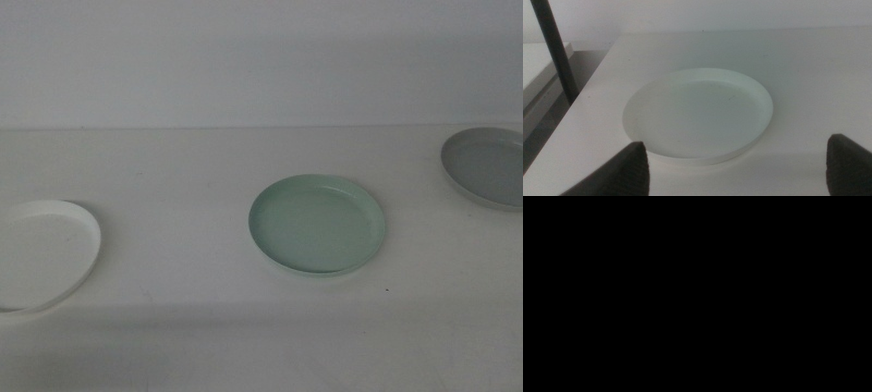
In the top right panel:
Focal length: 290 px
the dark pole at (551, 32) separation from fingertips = 39.3 cm
